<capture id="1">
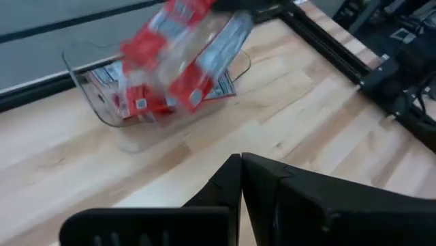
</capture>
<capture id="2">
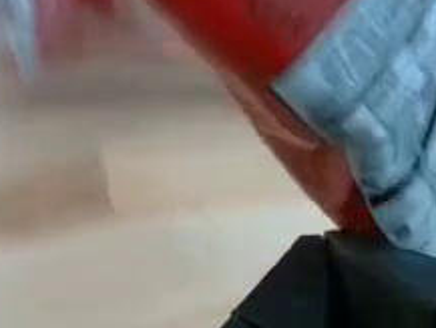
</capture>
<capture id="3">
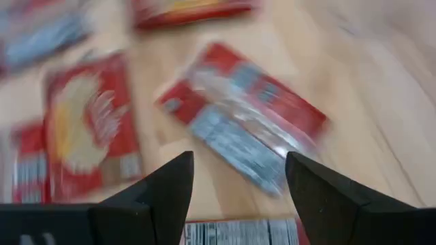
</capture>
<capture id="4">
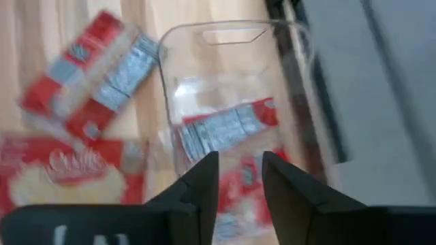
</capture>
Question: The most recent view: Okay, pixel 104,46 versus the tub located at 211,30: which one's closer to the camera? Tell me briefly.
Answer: Pretty sure it's pixel 104,46.

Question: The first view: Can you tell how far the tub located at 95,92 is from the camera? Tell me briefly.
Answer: 39.3 centimetres.

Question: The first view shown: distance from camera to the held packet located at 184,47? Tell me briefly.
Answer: It's about 25.7 centimetres away.

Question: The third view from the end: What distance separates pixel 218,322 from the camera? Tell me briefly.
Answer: Looks like 27.5 centimetres.

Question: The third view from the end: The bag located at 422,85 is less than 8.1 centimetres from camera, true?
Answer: No.

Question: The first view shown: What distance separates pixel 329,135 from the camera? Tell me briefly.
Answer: Its depth is about 47.2 centimetres.

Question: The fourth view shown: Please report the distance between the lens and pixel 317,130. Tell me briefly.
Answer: Somewhere near 30.4 centimetres.

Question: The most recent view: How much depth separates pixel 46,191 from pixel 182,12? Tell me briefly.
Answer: Close to 9.1 centimetres.

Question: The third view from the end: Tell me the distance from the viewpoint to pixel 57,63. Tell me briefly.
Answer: Approximately 27.9 centimetres.

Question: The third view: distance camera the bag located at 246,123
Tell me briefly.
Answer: 23.6 centimetres, roughly.

